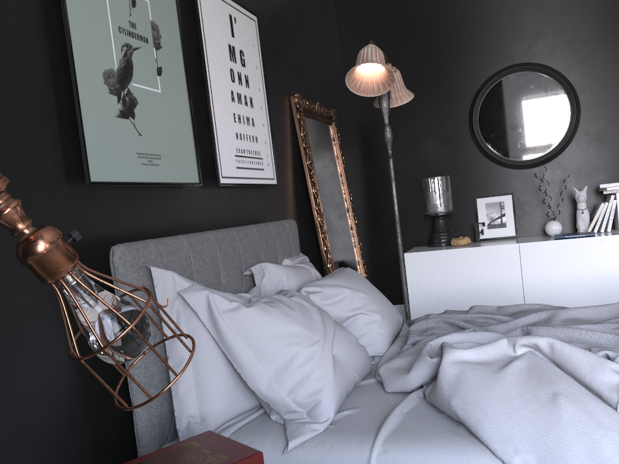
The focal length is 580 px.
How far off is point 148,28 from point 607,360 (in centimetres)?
219

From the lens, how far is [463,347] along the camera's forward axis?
216 centimetres

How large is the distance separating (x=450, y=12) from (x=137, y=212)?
4004 mm

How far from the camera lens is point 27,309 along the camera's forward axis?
1.81 m

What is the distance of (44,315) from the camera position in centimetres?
187

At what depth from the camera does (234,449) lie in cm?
156

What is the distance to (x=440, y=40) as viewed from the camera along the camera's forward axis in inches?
210

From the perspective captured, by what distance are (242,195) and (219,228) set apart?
37cm

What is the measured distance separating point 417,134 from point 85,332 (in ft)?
15.8

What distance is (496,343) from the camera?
6.70 ft

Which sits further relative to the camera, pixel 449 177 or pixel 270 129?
pixel 449 177

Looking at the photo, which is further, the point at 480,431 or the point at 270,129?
the point at 270,129

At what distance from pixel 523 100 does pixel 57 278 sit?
492cm

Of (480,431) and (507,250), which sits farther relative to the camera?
(507,250)

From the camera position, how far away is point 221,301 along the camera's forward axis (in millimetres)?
2126

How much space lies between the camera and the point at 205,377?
2072 mm

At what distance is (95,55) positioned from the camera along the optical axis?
2.16 m

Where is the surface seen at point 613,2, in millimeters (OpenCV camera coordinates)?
(2530, -1911, 4848)

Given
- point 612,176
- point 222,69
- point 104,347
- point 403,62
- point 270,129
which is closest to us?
point 104,347

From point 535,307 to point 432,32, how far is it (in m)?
3.25

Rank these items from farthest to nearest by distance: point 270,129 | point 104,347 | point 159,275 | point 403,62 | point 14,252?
point 403,62, point 270,129, point 159,275, point 14,252, point 104,347

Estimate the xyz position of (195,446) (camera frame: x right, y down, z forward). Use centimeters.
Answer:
(-32, 60, 161)

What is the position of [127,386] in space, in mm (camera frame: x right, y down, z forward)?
(-701, 593, 2212)
